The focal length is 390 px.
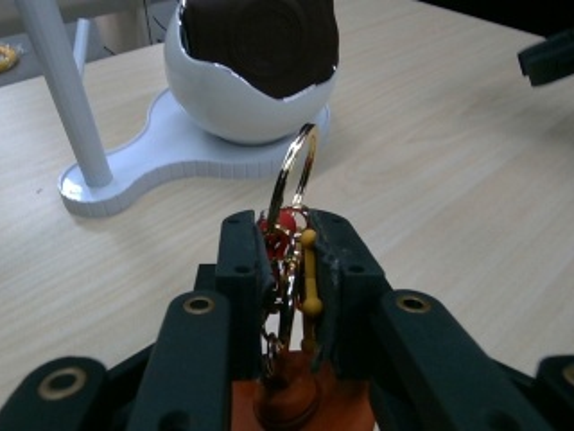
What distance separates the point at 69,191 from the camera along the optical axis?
268mm

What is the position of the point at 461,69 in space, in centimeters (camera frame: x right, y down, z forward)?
(21.3, -18.0, 49.8)

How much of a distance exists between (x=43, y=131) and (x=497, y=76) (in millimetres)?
507

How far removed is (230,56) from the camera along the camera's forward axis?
0.902ft

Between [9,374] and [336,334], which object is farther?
[9,374]

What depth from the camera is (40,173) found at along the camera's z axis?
0.979 ft

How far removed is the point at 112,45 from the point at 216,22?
208.2 centimetres

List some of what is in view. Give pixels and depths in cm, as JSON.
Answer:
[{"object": "cracked-egg bowl", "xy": [248, 101], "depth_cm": 26.3}, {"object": "keychain", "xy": [289, 261], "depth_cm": 9.7}]

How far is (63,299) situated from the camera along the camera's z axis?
0.219 meters

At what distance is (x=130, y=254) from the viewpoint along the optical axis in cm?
24.7

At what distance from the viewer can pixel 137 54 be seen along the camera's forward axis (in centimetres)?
47.0

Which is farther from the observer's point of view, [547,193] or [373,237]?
[547,193]

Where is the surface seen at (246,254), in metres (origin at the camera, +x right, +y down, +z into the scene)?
(-0.009, 0.009, 0.086)

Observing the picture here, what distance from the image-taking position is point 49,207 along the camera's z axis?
0.272 m

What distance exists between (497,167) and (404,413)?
0.336 metres

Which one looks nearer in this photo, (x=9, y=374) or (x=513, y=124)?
(x=9, y=374)

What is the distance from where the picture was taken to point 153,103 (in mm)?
359

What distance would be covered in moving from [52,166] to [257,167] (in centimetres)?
17.0
